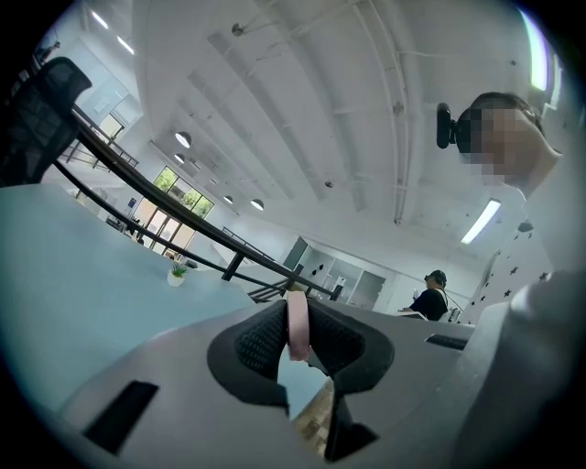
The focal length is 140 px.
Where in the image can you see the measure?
(298, 326)

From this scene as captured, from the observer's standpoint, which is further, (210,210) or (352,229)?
(210,210)

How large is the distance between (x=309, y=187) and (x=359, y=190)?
1820 mm

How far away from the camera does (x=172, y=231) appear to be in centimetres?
573.9

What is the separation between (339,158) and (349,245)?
8.588 ft

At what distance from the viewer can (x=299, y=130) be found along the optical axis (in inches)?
111.66

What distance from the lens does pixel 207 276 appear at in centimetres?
74.9

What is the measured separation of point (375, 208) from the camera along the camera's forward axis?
359.7 centimetres

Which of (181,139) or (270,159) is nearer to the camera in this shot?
(181,139)

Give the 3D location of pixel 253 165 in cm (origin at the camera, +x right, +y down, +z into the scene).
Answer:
(-156.4, -256.1, 482.7)

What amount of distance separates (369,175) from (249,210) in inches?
230.03

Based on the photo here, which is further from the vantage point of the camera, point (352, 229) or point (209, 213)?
point (209, 213)

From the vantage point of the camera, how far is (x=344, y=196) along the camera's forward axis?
162.66 inches

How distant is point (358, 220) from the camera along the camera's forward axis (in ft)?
14.058

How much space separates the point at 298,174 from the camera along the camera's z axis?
14.302 ft

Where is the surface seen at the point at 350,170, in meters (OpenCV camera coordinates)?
(1.306, -1.452, 2.953)

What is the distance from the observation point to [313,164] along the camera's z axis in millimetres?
3669

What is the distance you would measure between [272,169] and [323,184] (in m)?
1.942
